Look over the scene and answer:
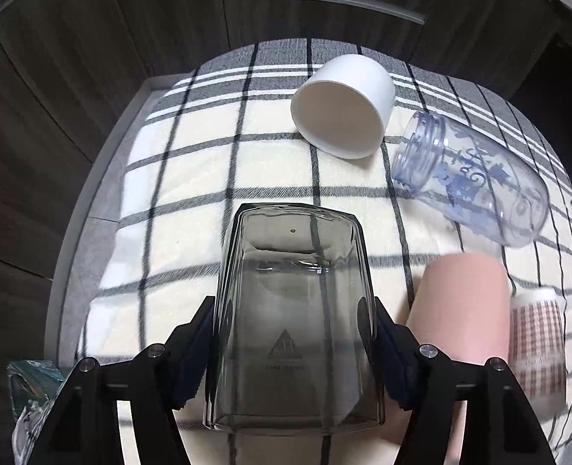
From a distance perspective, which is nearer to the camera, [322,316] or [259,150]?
[322,316]

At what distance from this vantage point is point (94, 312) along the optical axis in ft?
0.467

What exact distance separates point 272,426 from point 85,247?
0.871 metres

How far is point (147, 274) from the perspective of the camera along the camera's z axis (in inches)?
6.04

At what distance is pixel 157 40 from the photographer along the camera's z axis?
630 mm

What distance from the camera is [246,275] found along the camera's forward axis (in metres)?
0.102

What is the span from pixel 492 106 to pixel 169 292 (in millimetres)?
420

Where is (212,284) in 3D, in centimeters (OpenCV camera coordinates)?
(-4.6, 3.2, 15.2)

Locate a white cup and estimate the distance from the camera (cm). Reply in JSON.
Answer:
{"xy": [344, 107], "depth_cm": 14.4}

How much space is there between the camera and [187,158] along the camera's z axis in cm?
18.6

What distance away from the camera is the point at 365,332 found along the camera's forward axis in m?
0.092

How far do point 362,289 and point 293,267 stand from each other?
0.101 ft

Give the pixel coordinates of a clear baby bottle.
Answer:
[469,182]

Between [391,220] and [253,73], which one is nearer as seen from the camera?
[391,220]

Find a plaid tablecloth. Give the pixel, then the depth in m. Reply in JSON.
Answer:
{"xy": [211, 170], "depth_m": 0.182}

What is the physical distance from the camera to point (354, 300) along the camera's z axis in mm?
98

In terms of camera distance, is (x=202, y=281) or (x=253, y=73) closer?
(x=202, y=281)

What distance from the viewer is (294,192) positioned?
17.6 cm

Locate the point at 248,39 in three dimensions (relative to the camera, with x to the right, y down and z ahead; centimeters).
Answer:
(-12.5, -62.3, 64.5)

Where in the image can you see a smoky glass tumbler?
(294, 319)

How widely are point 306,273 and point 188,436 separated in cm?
13.4

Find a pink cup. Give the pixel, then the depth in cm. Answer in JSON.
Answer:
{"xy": [465, 307], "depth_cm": 9.7}
